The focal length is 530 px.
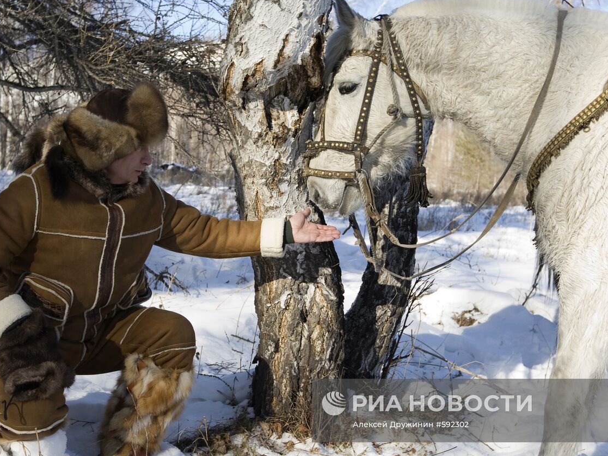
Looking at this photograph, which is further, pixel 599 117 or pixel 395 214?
pixel 395 214

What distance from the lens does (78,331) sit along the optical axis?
2.15m

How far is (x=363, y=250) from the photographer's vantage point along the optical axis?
7.99ft

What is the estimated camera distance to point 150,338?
2275 millimetres

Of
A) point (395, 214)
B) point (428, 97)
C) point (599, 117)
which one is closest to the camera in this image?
point (599, 117)

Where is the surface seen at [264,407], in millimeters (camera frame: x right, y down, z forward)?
(-197, 903, 2648)

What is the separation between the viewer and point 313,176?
234 cm

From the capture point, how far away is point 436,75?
2294mm

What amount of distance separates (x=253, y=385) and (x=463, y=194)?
13332 millimetres

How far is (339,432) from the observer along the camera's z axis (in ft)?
8.53

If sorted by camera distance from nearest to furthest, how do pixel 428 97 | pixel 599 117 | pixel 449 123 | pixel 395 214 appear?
pixel 599 117 < pixel 428 97 < pixel 395 214 < pixel 449 123

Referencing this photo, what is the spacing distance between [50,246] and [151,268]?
3977 millimetres

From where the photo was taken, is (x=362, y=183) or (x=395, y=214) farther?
(x=395, y=214)

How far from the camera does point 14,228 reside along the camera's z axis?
191cm

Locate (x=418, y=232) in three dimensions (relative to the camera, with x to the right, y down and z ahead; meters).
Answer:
(1.98, 0.07, 9.10)

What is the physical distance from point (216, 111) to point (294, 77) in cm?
199

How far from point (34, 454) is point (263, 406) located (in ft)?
3.49

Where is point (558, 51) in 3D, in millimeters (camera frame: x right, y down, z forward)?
(1032, -713, 2142)

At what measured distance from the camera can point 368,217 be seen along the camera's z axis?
245 centimetres

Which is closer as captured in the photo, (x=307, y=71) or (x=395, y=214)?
(x=307, y=71)

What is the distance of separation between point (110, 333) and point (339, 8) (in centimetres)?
171

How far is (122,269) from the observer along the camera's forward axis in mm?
2194

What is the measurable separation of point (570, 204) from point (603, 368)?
637 mm
